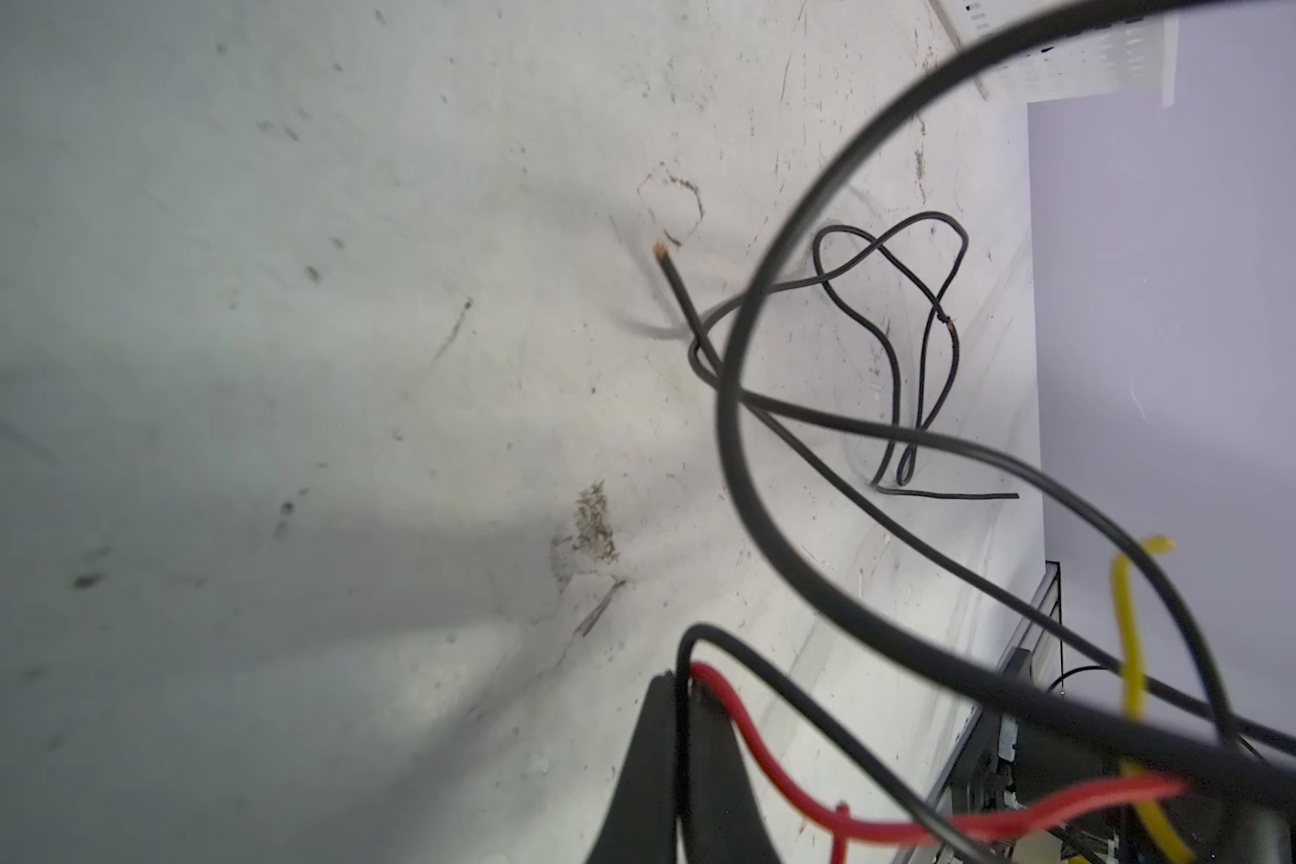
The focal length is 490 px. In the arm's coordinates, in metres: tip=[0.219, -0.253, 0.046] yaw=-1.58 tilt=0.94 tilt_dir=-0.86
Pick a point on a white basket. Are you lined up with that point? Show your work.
White basket: pixel (1122, 56)
Spot straight below the gripper: (589, 670)
Offset right in the image ≈ 0.318 m
Offset up in the image ≈ 0.279 m
Image right, in the arm's axes = (cos(yaw), sin(yaw)) = (cos(-1.58), sin(-1.58)) = (-0.009, -1.000)
Image up, in the arm's axes = (-sin(yaw), cos(yaw)) = (1.000, -0.009)
Move = offset right × image right + offset up × image up = 0.318 × (-0.009, -1.000) + 0.279 × (1.000, -0.009) = (0.276, -0.321) m
Goal = tip + move = (0.219, -0.253) + (0.276, -0.321) = (0.495, -0.574) m
Length of the move = √(0.276² + (-0.321)²) = 0.423 m
Lined up (within 0.02 m)? 0.423 ≥ 0.02, so no
